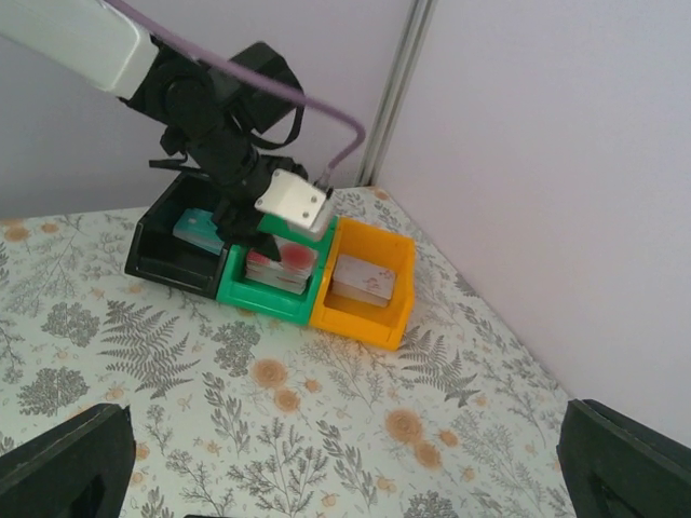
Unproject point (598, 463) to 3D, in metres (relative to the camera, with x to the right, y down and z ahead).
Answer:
(0.046, 0.037, 0.083)

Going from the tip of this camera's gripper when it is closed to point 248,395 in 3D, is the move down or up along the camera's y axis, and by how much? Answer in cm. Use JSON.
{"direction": "down", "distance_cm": 12.2}

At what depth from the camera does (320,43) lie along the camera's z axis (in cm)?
72.9

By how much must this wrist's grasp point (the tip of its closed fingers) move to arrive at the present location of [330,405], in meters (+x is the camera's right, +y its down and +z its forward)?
(-0.019, 0.138, 0.451)

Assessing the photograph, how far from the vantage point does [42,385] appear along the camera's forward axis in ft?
1.562

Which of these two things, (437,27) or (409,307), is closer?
(409,307)

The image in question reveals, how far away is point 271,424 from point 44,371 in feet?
0.816

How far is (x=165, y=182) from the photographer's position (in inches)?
30.05

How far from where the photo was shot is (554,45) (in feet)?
1.953

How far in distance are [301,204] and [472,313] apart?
0.376 metres

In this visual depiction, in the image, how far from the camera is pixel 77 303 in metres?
0.561

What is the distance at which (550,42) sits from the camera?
598mm

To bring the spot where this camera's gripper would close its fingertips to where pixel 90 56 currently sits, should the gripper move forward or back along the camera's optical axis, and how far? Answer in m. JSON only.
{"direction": "forward", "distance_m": 0.232}

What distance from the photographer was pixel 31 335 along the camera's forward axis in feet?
1.690

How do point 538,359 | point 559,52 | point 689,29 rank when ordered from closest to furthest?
point 689,29 < point 559,52 < point 538,359

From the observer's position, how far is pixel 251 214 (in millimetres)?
504

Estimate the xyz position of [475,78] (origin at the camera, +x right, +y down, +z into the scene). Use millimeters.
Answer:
(198, -276, 710)

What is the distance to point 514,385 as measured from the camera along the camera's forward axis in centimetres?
64.2

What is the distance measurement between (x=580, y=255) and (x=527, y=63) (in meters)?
0.269

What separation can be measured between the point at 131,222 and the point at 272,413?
373mm

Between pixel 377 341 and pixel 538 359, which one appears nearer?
pixel 377 341

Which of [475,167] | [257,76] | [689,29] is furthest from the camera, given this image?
[475,167]

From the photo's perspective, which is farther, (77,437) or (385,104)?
(385,104)

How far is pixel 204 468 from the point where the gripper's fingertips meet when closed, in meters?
0.426

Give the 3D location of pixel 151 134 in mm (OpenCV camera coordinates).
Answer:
(-294, -188, 697)

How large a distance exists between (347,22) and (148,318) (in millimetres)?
533

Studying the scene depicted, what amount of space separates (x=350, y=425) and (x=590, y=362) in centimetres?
34.1
